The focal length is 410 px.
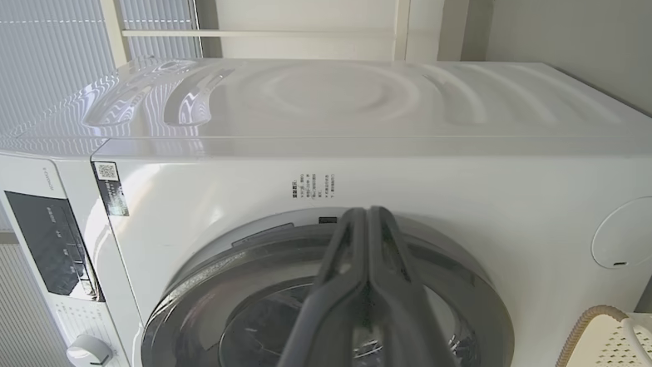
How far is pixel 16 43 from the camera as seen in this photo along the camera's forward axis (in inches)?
45.41

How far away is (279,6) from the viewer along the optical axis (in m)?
1.068

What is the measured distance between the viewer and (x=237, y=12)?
107.5 centimetres

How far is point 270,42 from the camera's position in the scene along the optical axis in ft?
3.673

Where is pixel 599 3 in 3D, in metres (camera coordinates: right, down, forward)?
(0.449, -0.295, 0.613)

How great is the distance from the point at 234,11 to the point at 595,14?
848 mm

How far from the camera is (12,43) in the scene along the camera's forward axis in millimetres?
1153

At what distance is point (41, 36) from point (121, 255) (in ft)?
3.431

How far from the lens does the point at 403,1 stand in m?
1.039

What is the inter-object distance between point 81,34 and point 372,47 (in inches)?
32.15

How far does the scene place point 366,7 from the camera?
107.6 centimetres

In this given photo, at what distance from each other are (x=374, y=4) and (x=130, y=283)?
928mm

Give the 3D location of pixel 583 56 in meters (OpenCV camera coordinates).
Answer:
(0.443, -0.218, 0.655)

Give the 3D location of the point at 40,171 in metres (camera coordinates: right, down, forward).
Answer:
(-0.264, -0.011, 0.388)

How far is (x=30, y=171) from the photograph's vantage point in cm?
38.8

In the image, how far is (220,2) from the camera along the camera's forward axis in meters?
1.062
